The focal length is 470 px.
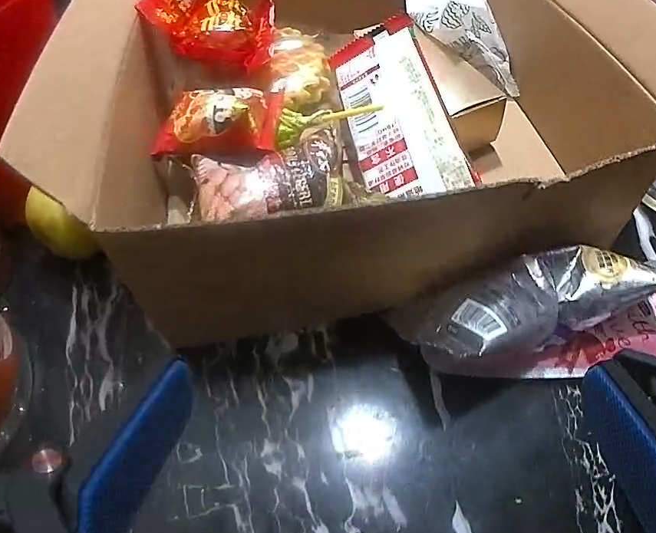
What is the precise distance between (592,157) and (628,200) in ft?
0.170

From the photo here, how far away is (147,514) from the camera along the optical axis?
165 millimetres

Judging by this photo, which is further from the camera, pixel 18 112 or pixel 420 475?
pixel 420 475

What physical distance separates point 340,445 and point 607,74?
0.218 m

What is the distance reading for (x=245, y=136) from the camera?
227mm

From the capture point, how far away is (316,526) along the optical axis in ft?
0.538

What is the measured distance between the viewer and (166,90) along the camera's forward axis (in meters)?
0.252

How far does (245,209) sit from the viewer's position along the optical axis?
0.195m

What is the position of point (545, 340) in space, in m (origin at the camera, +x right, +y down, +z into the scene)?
(0.087, 0.031, 0.175)

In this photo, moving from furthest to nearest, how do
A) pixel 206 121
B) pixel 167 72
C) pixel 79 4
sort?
1. pixel 167 72
2. pixel 206 121
3. pixel 79 4

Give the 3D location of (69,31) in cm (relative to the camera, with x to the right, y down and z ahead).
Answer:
(-11.2, -9.3, 15.8)

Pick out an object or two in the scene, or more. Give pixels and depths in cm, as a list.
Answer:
- grey patterned pouch (457, 19): 24.6 cm
- small brown carton (473, 103): 23.2 cm
- open cardboard box (355, 264): 16.7 cm

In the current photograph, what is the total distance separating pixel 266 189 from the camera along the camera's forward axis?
19.9 cm

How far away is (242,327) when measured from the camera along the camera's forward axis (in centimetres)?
19.9

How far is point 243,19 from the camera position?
25.5 cm

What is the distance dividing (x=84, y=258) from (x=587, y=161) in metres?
0.276

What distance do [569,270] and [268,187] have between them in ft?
0.433
